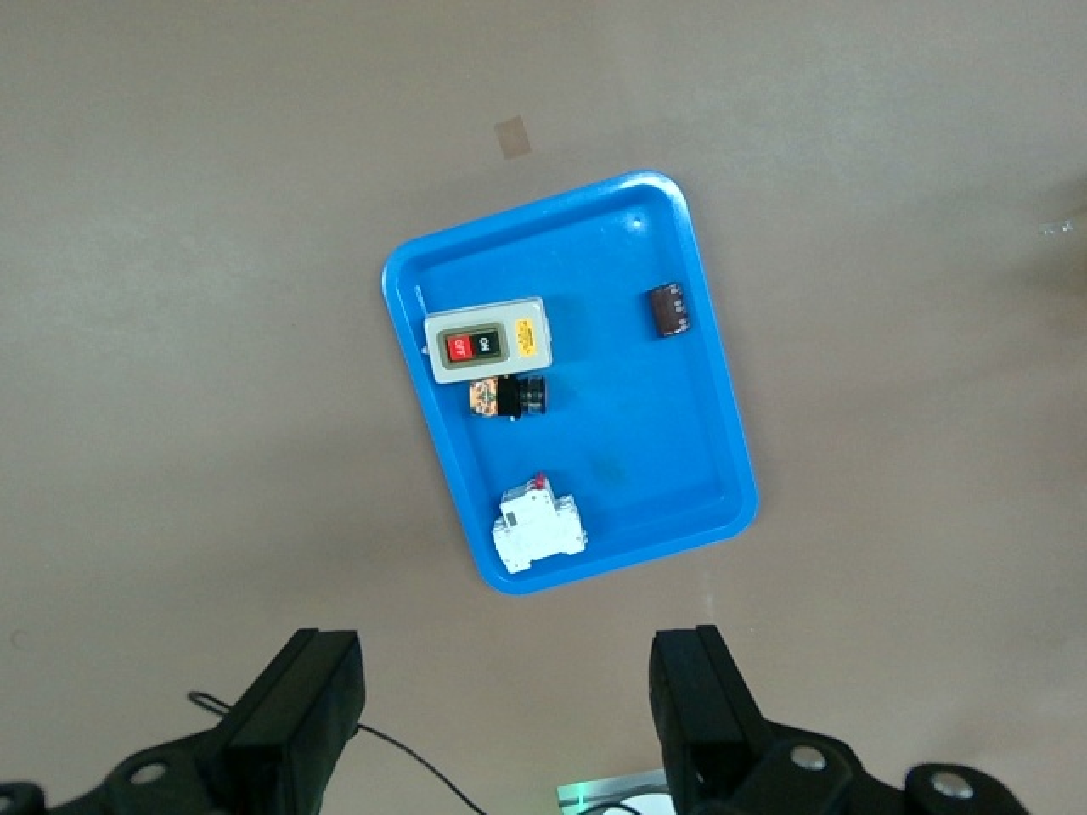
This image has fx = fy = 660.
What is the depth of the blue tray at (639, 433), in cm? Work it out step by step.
Real span ~ 32.8 cm
Edges: (522, 207), (631, 565)
Span in pixels = sqrt((631 - 522)**2 + (565 - 207)**2) = 374 px
Distance from the camera = focal length * real span / span in pixels = 660 * 32.8 / 374 = 57.9 cm
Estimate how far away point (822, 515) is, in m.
0.62
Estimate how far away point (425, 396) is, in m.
0.57
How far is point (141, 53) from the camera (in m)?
0.54
